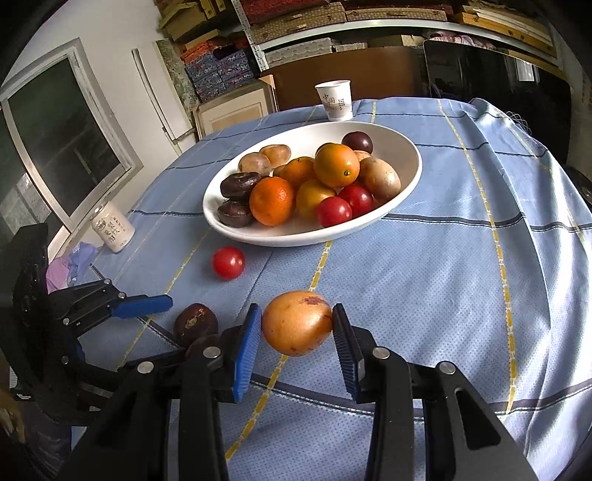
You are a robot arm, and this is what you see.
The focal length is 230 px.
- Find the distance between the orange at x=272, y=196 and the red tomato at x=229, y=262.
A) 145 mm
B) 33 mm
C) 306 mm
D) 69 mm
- D)
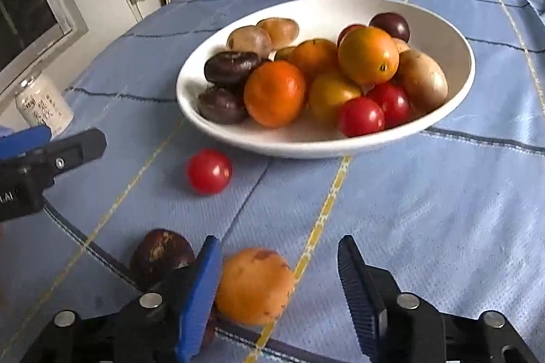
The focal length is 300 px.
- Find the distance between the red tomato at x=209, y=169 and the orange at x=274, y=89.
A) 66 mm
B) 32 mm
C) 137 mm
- A)
